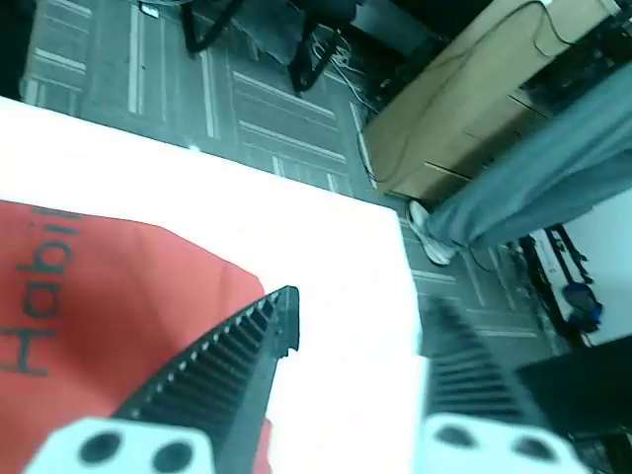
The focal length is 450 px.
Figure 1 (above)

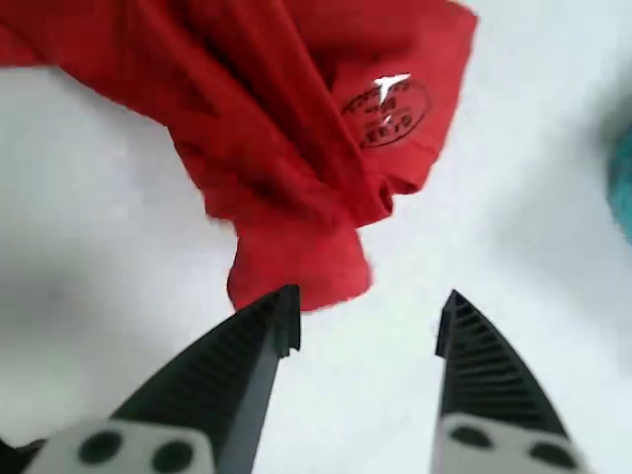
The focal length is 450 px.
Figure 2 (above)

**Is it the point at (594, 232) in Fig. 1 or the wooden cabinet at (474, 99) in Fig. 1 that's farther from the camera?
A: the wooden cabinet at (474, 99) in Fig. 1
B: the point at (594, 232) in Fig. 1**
B

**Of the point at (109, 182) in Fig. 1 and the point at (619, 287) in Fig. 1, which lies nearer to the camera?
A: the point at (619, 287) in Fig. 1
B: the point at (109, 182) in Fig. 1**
B

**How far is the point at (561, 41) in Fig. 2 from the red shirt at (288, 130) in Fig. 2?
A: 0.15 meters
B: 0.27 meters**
A

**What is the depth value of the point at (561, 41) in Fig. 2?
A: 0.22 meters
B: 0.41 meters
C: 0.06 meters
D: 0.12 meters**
A

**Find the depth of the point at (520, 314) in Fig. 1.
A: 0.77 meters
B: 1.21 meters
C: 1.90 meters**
C

